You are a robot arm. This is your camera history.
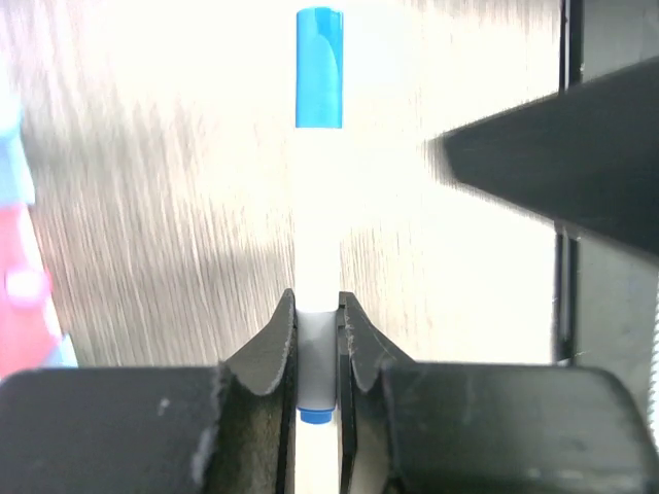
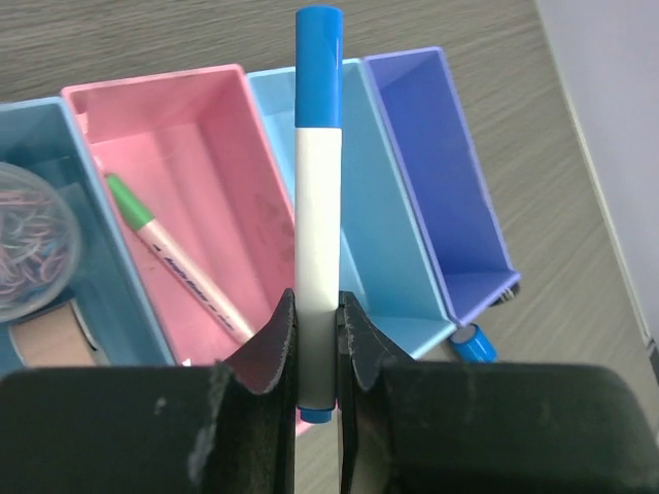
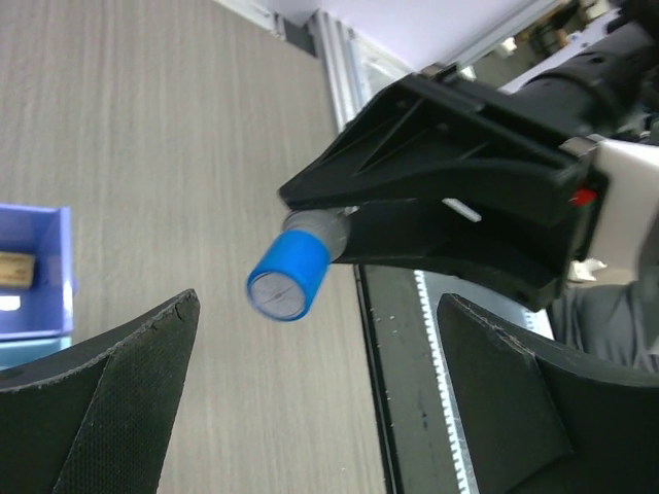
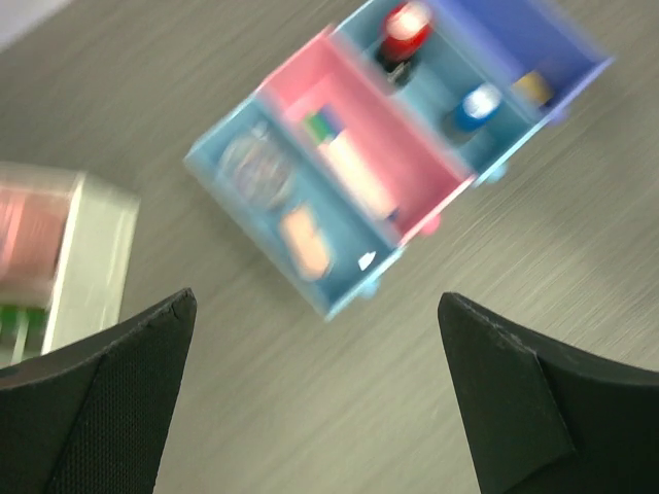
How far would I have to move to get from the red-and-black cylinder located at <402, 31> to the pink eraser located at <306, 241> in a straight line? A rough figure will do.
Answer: 180mm
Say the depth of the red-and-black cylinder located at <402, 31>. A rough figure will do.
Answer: 311mm
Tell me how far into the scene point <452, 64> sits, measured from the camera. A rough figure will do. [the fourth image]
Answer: 337mm
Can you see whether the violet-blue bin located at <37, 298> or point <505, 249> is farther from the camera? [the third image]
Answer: the violet-blue bin located at <37, 298>
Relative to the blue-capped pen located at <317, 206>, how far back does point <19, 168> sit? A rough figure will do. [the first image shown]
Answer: 89mm
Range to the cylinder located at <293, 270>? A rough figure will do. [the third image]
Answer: 155mm
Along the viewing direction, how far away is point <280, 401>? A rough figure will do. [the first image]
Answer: 65mm
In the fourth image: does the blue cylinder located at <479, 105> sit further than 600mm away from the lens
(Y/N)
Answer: N
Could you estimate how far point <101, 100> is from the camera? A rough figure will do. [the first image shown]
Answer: 210mm
